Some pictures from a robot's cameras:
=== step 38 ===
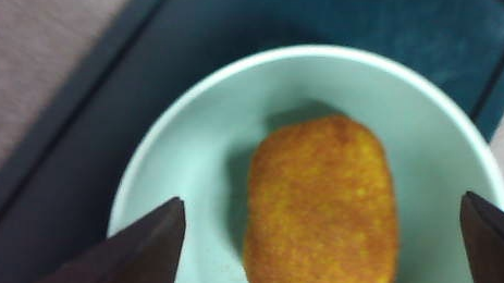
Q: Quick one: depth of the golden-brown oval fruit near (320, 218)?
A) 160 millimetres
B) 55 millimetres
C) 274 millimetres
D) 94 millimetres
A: A) 160 millimetres
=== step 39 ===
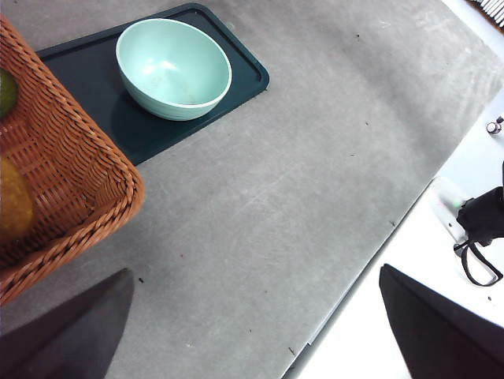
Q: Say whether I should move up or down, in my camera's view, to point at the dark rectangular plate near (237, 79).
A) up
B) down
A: A) up
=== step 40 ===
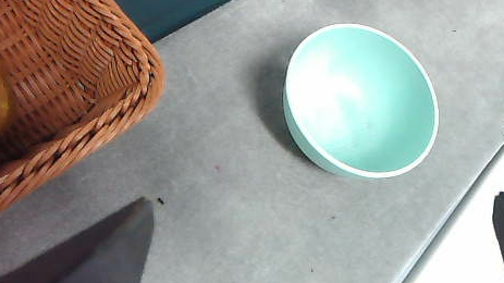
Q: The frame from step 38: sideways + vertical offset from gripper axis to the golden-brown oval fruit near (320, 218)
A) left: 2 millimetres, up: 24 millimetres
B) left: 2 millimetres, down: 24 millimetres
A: B) left: 2 millimetres, down: 24 millimetres
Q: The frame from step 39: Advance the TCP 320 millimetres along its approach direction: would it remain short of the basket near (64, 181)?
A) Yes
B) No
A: B) No
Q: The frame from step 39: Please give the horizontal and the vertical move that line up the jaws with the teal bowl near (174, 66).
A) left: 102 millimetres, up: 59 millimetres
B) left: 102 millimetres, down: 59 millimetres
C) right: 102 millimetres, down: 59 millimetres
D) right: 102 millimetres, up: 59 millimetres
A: A) left: 102 millimetres, up: 59 millimetres
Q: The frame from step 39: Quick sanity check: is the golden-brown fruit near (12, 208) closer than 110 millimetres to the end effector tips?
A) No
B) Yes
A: A) No
